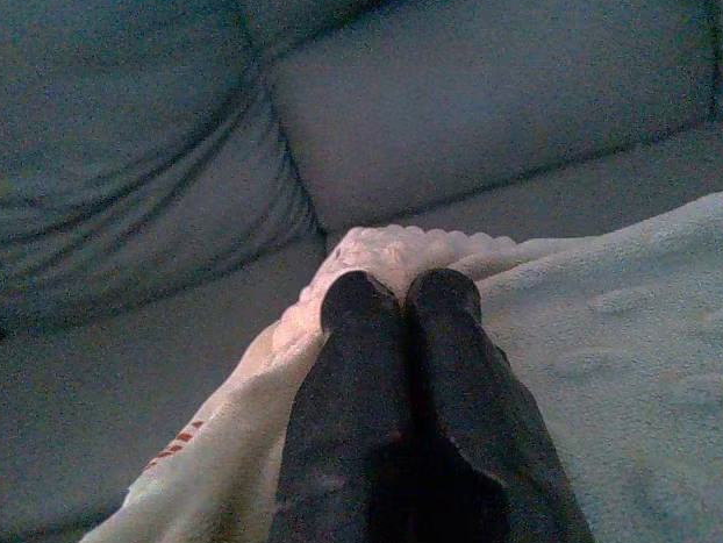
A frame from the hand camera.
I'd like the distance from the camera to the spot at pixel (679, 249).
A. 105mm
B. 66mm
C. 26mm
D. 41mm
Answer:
A
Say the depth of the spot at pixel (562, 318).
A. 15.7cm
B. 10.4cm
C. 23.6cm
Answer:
B
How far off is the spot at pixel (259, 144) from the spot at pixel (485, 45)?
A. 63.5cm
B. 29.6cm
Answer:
B
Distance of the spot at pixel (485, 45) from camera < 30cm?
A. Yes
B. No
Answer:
B
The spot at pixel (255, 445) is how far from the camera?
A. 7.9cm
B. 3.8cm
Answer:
A
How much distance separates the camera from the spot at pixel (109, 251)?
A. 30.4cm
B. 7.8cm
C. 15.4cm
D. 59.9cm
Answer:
D
